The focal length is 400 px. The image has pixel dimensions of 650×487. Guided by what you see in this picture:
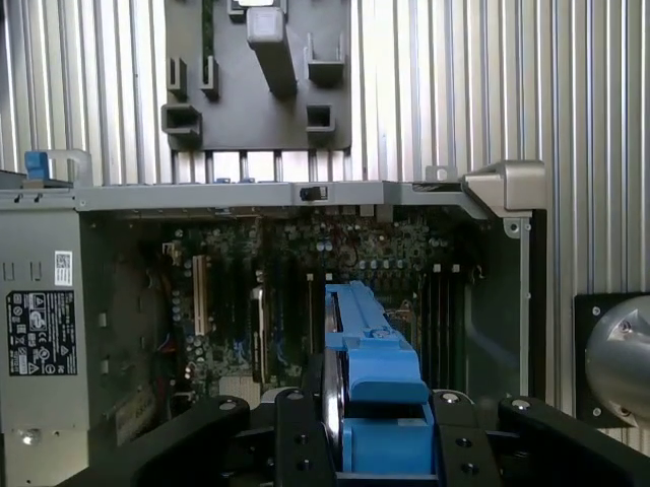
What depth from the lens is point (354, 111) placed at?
1.475ft

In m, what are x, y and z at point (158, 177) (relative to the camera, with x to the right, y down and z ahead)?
(-0.186, -0.081, 0.450)

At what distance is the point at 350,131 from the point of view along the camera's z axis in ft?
1.465

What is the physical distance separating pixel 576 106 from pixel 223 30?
0.405 metres

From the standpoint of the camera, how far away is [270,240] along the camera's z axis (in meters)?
0.443

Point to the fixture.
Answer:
(253, 101)

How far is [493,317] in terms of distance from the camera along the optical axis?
378 mm

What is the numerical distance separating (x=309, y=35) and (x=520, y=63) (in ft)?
0.787

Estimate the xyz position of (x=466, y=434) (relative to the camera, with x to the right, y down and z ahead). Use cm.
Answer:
(3.3, 4.3, 9.3)

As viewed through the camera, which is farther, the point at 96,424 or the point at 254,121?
the point at 254,121

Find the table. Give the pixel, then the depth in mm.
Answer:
(457, 80), 450 mm

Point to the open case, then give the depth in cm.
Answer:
(284,196), 28.7 cm

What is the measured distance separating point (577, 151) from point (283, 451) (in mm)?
499

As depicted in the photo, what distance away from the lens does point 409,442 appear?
0.102m

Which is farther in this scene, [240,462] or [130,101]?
[130,101]

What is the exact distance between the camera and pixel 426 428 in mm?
102

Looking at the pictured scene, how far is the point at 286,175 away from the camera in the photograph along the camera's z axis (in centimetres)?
45.2

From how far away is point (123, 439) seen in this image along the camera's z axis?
0.356 m

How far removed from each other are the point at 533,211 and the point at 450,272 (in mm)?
158

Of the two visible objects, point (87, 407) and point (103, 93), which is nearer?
point (87, 407)
